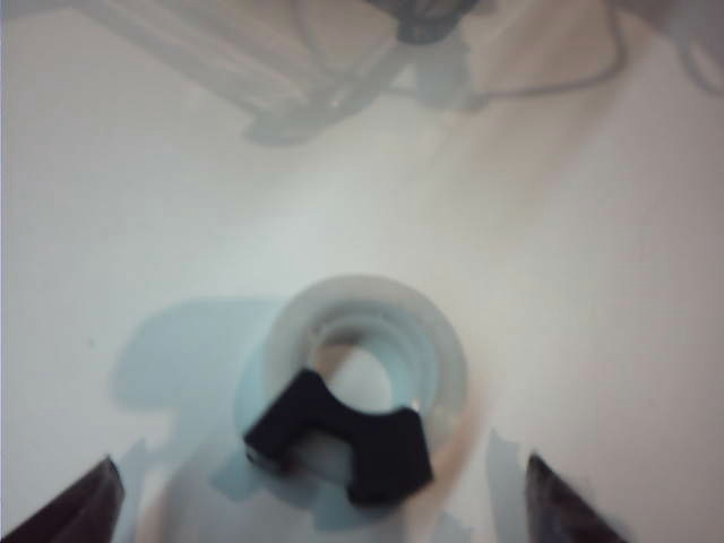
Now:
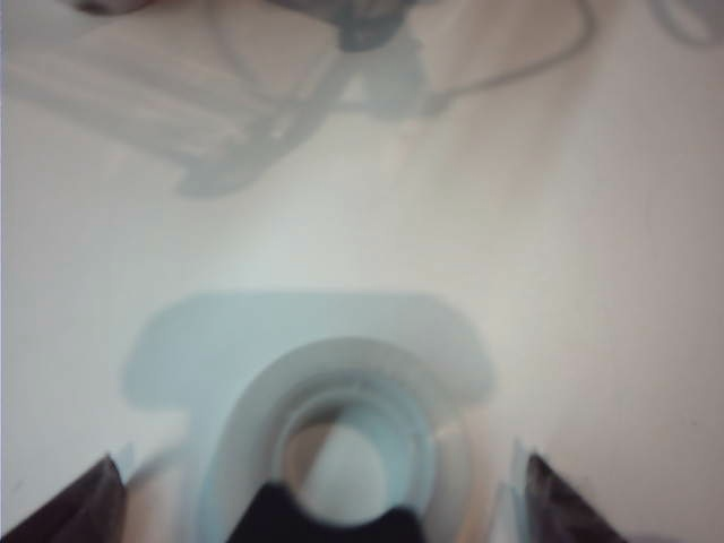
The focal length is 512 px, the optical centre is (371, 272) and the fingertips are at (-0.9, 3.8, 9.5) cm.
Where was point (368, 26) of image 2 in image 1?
[424, 24]
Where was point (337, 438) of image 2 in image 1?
[356, 357]
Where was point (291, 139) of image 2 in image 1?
[346, 109]
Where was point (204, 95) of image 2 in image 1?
[276, 58]
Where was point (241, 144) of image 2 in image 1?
[303, 106]
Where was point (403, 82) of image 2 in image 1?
[449, 78]
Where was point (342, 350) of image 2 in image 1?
[371, 286]
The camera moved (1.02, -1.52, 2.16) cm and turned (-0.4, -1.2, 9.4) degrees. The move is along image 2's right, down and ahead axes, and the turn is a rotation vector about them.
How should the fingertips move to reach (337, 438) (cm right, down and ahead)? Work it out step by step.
Same point in image 1: (356, 357)
Lens distortion: small
Without the rotation = (356, 357) rotated by (0.4, 1.2, -9.4) degrees = (380, 354)
Disparity in y = 354 - 438 = -84 px
Pixels from centre = 354 - 272 = 82 px
Depth = (focal length * move down - pixels from centre * move ahead) / disparity = (512 * (-1.52) - 82 * 2.16) / (-84) = (-778.24 - 177.12) / (-84) = -955.36 / (-84) = 11.4 cm
Right of the camera = (x - centre x) * depth / focal length = (337 - 371) * 11.4 / 512 = -0.8 cm
Down from the camera = (y - centre y) * depth / focal length = (438 - 272) * 11.4 / 512 = 3.7 cm
From the fingertips = (right, down, depth) - fingertips = (-0.8, 3.7, 11.4) - (-0.9, 3.8, 9.5) = (0.1, -0.1, 1.9) cm
Between the fingers? no
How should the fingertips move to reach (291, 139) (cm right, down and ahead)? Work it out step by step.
Same point in image 1: (346, 109)
Lens distortion: small
Without the rotation = (346, 109) rotated by (0.4, 1.2, -9.4) degrees = (330, 111)
Disparity in x = 330 - 291 = 39 px
Pixels from centre = 330 - 371 = -41 px
Depth = (focal length * move right - pixels from centre * move ahead) / disparity = (512 * 1.02 - (-41) * 2.16) / 39 = (522.24 - (-88.56)) / 39 = 610.8 / 39 = 15.7 cm
Right of the camera = (x - centre x) * depth / focal length = (291 - 371) * 15.7 / 512 = -2.5 cm
Down from the camera = (y - centre y) * depth / focal length = (139 - 272) * 15.7 / 512 = -4.1 cm
From the fingertips = (right, down, depth) - fingertips = (-2.5, -4.1, 15.7) - (-0.9, 3.8, 9.5) = (-1.6, -7.9, 6.2) cm
Between the fingers? no
